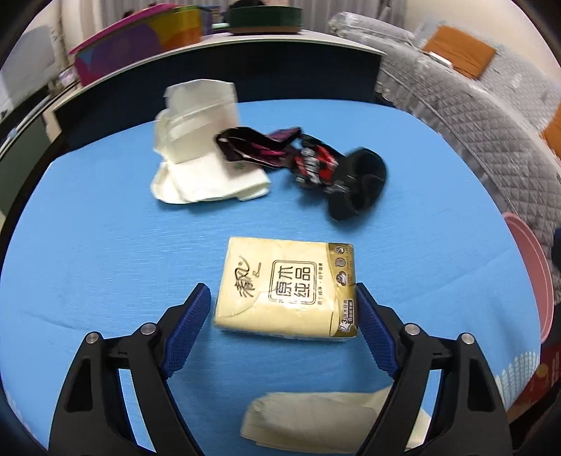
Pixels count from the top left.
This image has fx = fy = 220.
Input: From the camera's point of view, is point [214, 139] or point [272, 88] farther away?
Output: Point [272, 88]
Input: Quick one: point [390, 277] nearer the lens than point [398, 125]? (yes/no)
Output: Yes
Input: What's the 3D distance point [272, 88] to point [121, 267]? Roughly is fine.
Output: ~0.30 m
Input: How far is point [144, 277] located from point [214, 139]? Roughly is fine.
Output: ~0.14 m
Input: Estimate the distance between the camera and point [194, 273]. Roughly is fine.
Output: ~0.13 m
Input: From this vantage point, how far off is point [144, 277]? Roughly is fine.
Output: ~0.13 m
